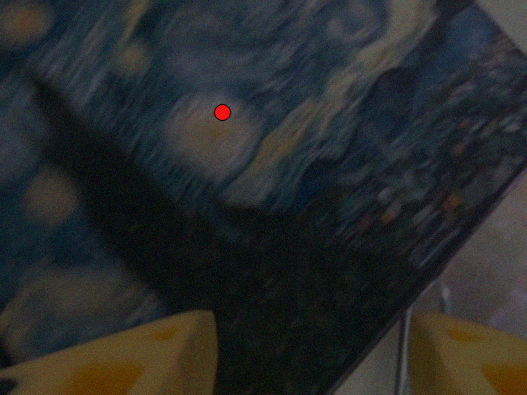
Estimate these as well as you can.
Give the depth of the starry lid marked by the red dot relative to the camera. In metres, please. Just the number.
0.17
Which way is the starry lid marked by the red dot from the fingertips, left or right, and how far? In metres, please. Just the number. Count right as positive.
-0.03
